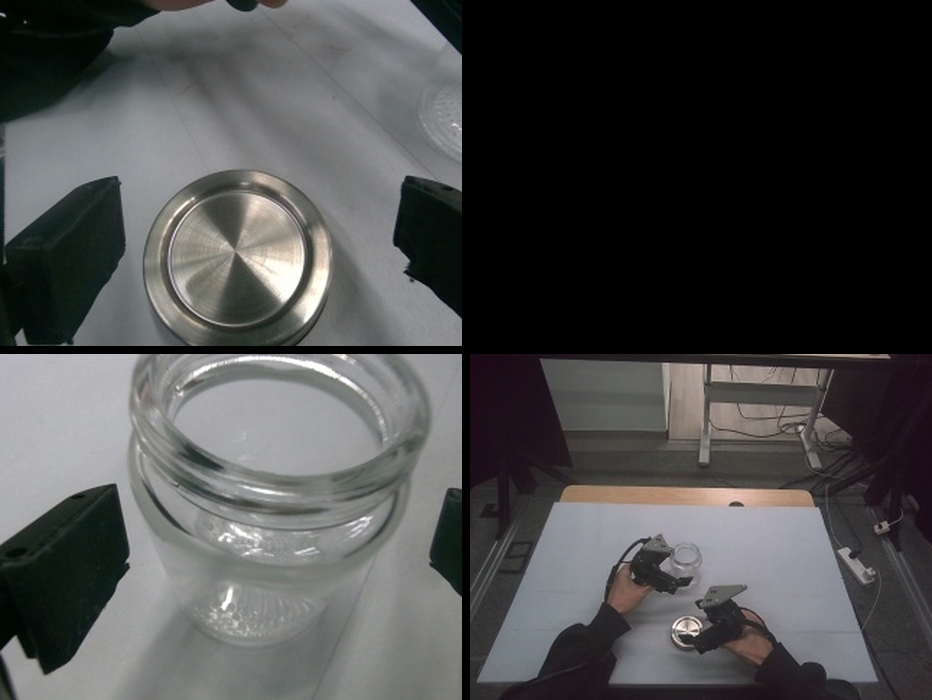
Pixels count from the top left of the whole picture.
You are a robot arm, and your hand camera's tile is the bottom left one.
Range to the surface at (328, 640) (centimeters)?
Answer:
roughly 13.4 centimeters
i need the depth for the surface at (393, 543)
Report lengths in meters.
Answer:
roughly 0.159 meters
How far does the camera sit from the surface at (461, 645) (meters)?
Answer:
roughly 0.132 meters
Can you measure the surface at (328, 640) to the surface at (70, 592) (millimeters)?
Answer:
roughly 106 millimeters
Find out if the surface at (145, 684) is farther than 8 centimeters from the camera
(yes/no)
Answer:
yes
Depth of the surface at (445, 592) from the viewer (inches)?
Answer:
roughly 5.7 inches
